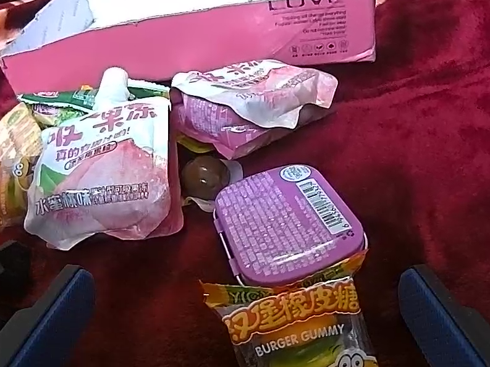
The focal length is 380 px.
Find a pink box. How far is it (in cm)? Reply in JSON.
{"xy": [199, 23], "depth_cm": 21.3}
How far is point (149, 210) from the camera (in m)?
0.14
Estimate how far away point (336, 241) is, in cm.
12.5
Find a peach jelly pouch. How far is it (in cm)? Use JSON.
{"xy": [102, 170], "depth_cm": 14.8}
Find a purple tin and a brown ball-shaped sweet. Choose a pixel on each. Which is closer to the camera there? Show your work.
Purple tin: at (287, 223), depth ≈ 13.4 cm
Brown ball-shaped sweet: at (204, 173), depth ≈ 17.9 cm
Depths: 13.4 < 17.9
Closer to the camera: purple tin
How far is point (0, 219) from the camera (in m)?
0.18
